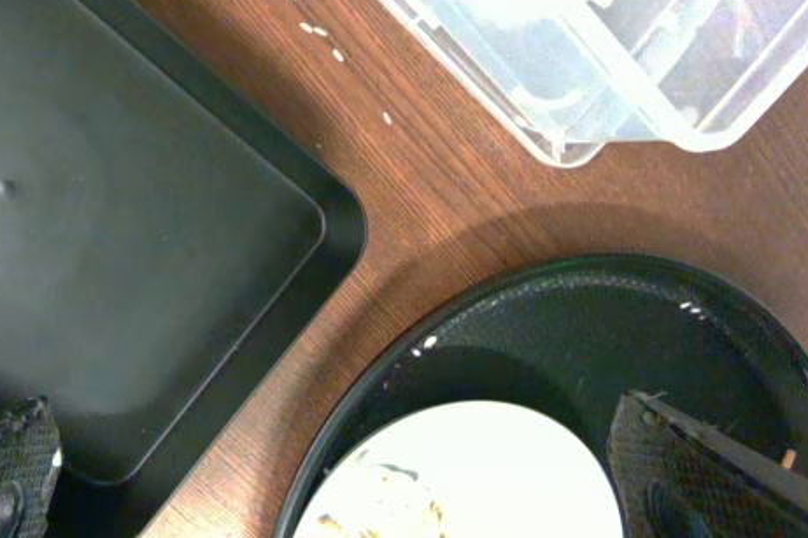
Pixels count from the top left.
How far ahead of the fingertips is the shallow black tray at <79, 240>, measured along the gripper's pointing direction? (in inches) Just the number.
Answer:
6.1
Measure the sideways offset of the shallow black tray at <79, 240> from the jaws. (in inches)
Answer:
4.6 to the left
